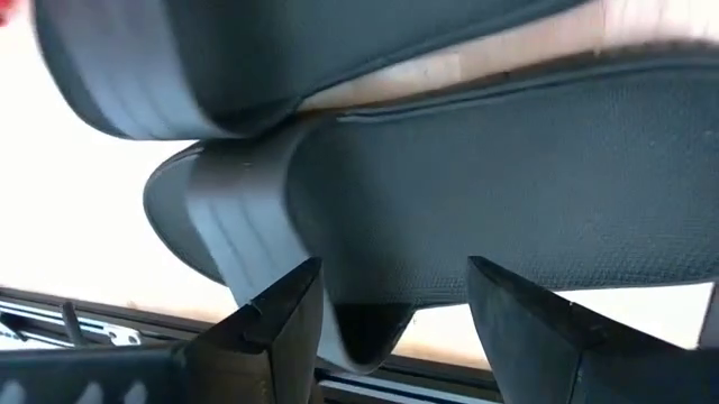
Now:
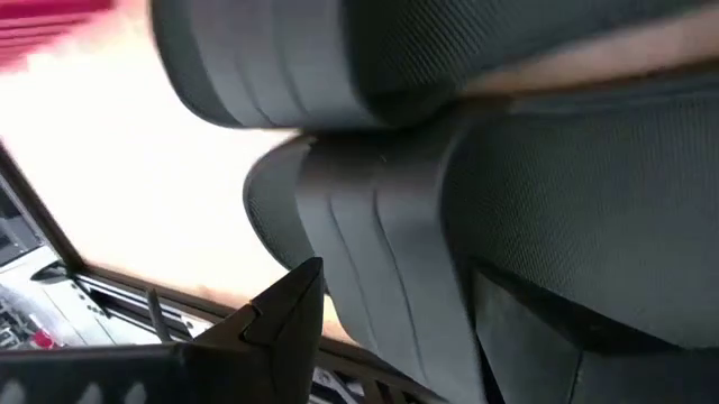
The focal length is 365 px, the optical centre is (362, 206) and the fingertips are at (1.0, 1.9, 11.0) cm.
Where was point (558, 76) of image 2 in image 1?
[380, 92]
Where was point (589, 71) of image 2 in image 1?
[404, 87]
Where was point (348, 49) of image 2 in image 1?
[186, 77]
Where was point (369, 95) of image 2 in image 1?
[214, 113]
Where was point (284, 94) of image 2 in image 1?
[151, 113]
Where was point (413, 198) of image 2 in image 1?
[268, 196]
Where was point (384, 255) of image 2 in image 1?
[263, 253]
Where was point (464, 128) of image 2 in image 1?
[301, 136]
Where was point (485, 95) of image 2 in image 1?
[321, 109]
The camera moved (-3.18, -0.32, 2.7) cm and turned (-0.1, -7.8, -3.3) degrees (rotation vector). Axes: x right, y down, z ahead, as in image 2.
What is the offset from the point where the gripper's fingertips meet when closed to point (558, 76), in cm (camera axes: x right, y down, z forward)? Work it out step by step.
Same point in image 1: (380, 92)
Lens distortion: small
Without the rotation = (380, 92) rotated by (0.1, 7.8, 3.3) degrees = (437, 92)
Shift in x = 437 - 558 = -121 px
Pixels from centre = 437 - 362 = 75 px
Depth = (focal length * move right - pixels from centre * move ahead) / shift = (365 * (-3.18) - 75 * 2.7) / (-121) = (-1160.7 - 202.5) / (-121) = -1363.2 / (-121) = 11.3 cm
Right of the camera = (x - centre x) * depth / focal length = (558 - 362) * 11.3 / 365 = 6.1 cm
Down from the camera = (y - centre y) * depth / focal length = (76 - 206) * 11.3 / 365 = -4.0 cm
From the fingertips = (right, down, depth) - fingertips = (6.1, -4.0, 11.3) - (1.0, 1.9, 11.0) = (5.1, -5.9, 0.3) cm
Between the fingers? no
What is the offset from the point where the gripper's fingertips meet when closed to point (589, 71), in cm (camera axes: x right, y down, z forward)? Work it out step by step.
Same point in image 1: (404, 87)
Lens distortion: small
Without the rotation = (404, 87) rotated by (0.1, 7.8, 3.3) degrees = (463, 87)
Shift in x = 463 - 589 = -126 px
Pixels from centre = 463 - 362 = 101 px
Depth = (focal length * move right - pixels from centre * move ahead) / shift = (365 * (-3.18) - 101 * 2.7) / (-126) = (-1160.7 - 272.7) / (-126) = -1433.4 / (-126) = 11.4 cm
Right of the camera = (x - centre x) * depth / focal length = (589 - 362) * 11.4 / 365 = 7.1 cm
Down from the camera = (y - centre y) * depth / focal length = (71 - 206) * 11.4 / 365 = -4.2 cm
From the fingertips = (right, down, depth) - fingertips = (7.1, -4.2, 11.4) - (1.0, 1.9, 11.0) = (6.1, -6.1, 0.4) cm
Between the fingers? no
